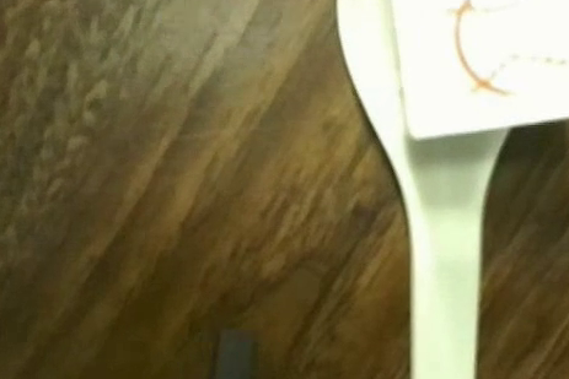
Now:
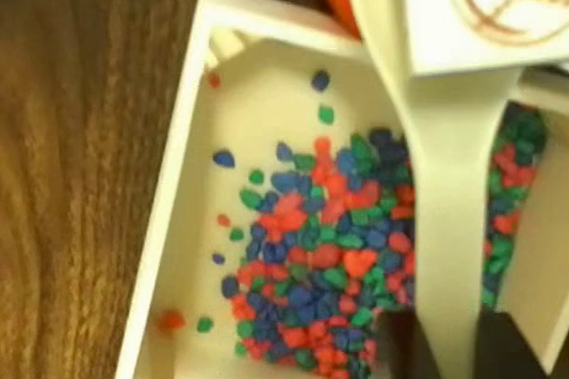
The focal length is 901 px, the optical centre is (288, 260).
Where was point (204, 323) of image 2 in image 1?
out of view
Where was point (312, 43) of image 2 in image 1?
out of view
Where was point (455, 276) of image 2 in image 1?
moved
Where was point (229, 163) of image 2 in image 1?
out of view
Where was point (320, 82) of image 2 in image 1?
out of view
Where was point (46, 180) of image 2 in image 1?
out of view
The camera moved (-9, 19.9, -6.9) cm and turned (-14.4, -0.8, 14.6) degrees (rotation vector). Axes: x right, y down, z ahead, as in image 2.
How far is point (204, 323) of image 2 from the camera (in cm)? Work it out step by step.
Same point in image 1: out of view, so can't triangulate
Estimated depth ≈ 32.9 cm
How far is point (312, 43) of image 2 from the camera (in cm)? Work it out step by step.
Same point in image 1: out of view, so can't triangulate
Estimated depth ≈ 23.7 cm
